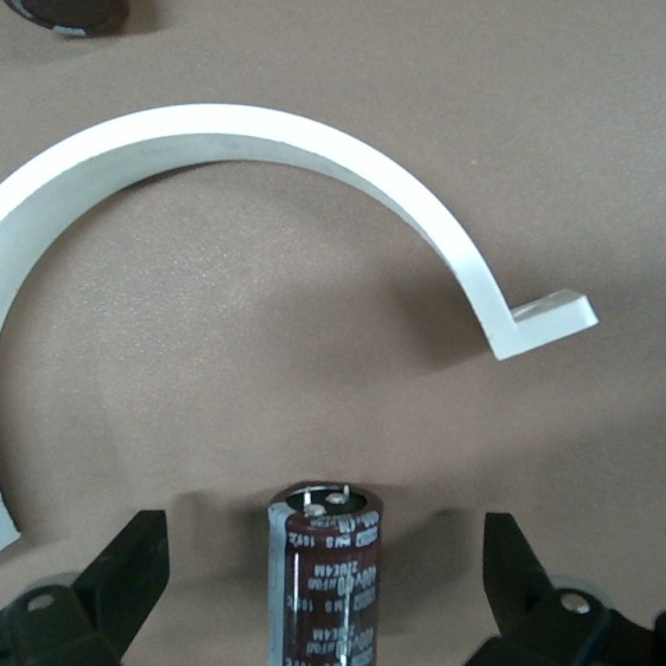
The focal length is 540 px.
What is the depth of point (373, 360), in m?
0.15
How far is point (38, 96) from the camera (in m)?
0.15
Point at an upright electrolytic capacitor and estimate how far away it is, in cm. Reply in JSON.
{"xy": [328, 583], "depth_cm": 12.9}
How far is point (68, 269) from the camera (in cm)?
15.5
